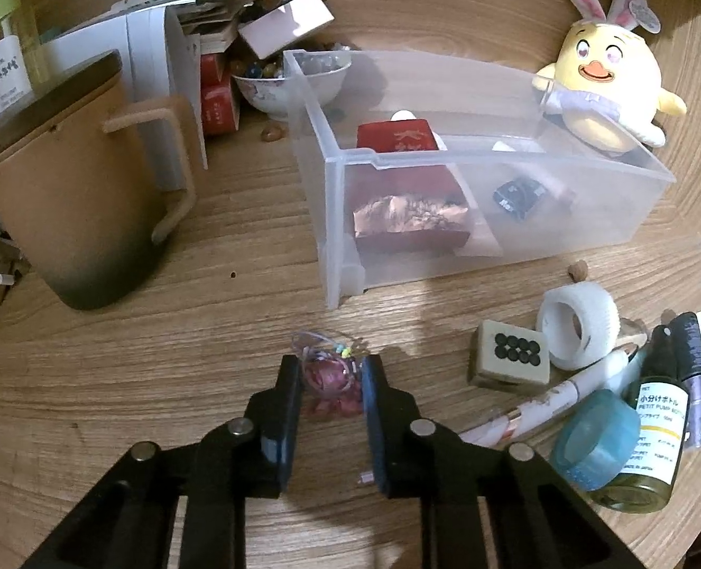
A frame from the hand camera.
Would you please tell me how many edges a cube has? A cube has twelve edges.
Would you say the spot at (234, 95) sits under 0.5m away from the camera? Yep.
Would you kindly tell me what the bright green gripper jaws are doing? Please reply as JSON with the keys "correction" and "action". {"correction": "The gripper jaws are black, not bright green.", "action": "They are holding a small pinkish item between their tips."}
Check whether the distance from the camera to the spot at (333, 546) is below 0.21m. Yep.
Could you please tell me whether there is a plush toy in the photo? Yes, there is a plush toy sitting on the table.
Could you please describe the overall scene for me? A gripper reaches over a cluttered wooden surface towards a clear plastic bin with a few packaged items in it. A mug and a bowl are on the left, while a stuffed toy sits behind the bin on the right. Small items such as rolls of tape, a pen and a bottle are gathered at the lower right.
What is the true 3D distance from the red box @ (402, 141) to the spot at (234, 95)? The Euclidean distance from the red box @ (402, 141) to the spot at (234, 95) measures 0.142m.
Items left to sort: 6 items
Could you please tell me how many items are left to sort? There are 6 items left to sort.
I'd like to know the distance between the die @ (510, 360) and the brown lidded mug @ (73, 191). A string stretched from the die @ (510, 360) to the brown lidded mug @ (73, 191) would measure 0.190m.
